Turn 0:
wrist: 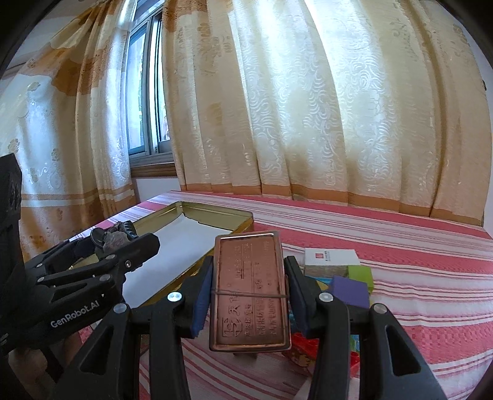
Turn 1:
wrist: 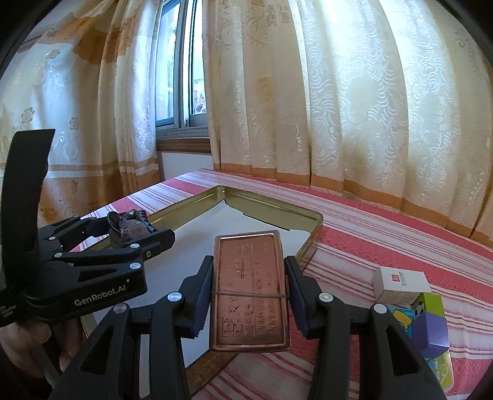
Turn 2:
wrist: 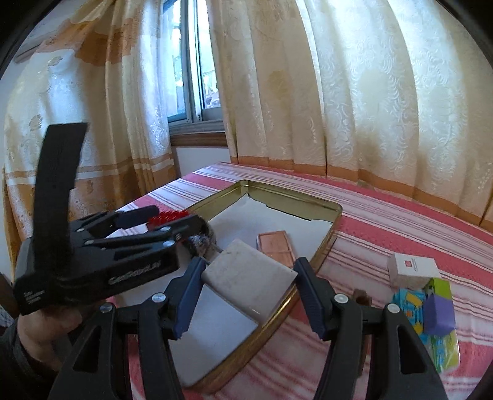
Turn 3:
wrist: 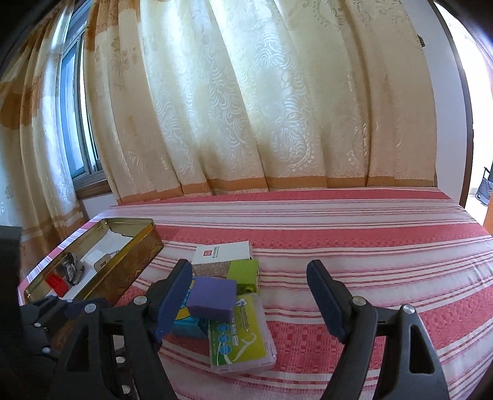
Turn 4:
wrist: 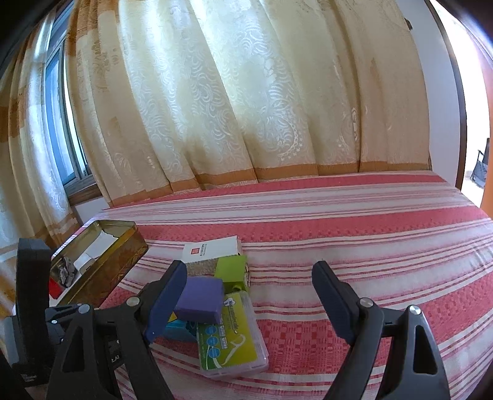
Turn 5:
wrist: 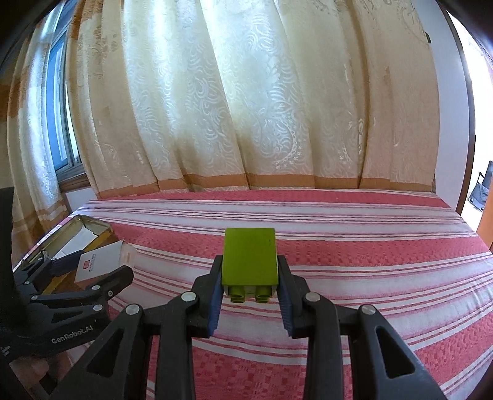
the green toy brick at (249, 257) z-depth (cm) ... 10.5
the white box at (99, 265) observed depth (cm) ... 13.9
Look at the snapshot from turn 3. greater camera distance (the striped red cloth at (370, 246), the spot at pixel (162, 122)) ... spot at pixel (162, 122)
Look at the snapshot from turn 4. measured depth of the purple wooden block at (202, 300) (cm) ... 13.7
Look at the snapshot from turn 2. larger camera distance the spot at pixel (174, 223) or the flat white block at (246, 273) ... spot at pixel (174, 223)
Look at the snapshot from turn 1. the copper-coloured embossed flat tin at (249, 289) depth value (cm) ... 9.6
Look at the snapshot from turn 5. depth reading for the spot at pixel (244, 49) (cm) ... 27.0
